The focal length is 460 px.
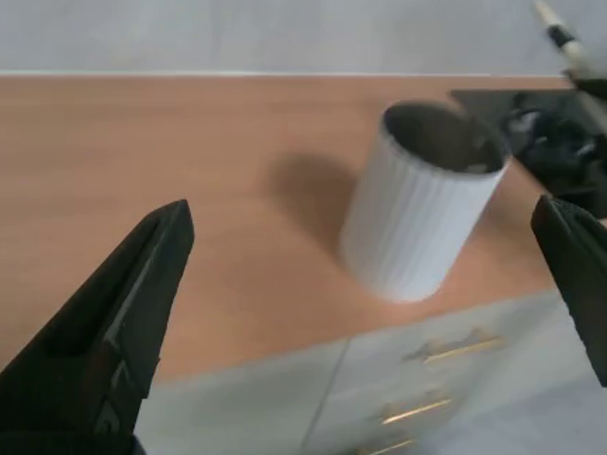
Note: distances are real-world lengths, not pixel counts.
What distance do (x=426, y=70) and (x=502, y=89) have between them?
0.649ft

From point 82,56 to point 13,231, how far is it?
37.7 centimetres

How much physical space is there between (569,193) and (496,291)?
0.31m

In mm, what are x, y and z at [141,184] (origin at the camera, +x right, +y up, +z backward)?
(-218, 58, -624)

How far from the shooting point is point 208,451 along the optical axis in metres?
0.72

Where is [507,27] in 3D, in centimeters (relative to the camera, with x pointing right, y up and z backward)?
(47.4, 46.5, -102.3)

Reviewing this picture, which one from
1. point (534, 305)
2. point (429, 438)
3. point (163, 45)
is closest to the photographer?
point (534, 305)

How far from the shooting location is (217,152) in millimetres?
697

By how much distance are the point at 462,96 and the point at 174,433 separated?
0.85 m

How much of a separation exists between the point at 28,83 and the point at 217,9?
32.5cm

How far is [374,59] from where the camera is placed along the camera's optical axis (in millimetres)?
974

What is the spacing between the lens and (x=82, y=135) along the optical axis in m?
0.67

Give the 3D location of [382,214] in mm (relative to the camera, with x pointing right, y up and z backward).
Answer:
(84, 14, -476)

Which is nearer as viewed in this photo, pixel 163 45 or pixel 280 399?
pixel 280 399

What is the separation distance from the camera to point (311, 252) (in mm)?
595

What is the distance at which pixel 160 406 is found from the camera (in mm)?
490

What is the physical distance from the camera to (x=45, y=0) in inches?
27.63

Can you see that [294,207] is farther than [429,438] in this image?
No

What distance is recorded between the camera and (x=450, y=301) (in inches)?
22.88

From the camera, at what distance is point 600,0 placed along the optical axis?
40.27 inches

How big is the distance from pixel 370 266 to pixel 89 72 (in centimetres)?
60.5

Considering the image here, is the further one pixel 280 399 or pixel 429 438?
pixel 429 438

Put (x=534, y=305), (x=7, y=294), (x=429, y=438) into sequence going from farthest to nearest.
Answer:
(x=429, y=438) > (x=534, y=305) > (x=7, y=294)
